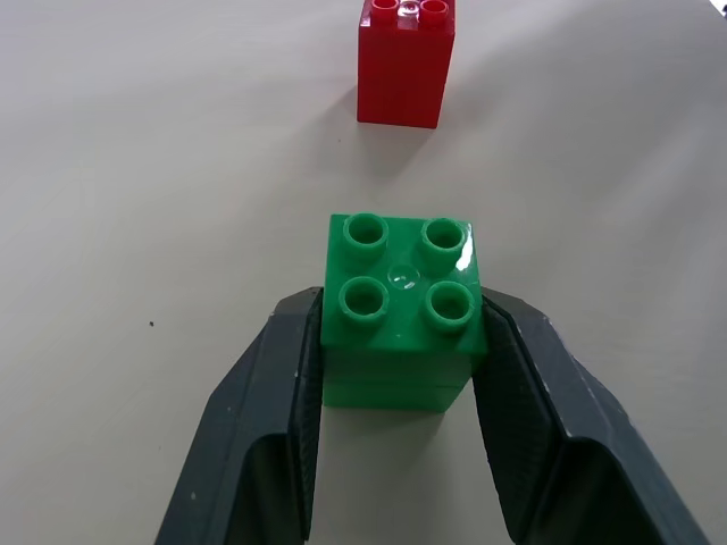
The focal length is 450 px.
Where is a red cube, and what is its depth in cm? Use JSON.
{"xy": [404, 36], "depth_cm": 14.9}
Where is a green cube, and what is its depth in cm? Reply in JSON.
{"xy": [402, 332], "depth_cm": 8.2}
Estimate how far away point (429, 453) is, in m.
0.096
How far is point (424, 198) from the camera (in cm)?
15.3
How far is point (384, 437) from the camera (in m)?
0.099
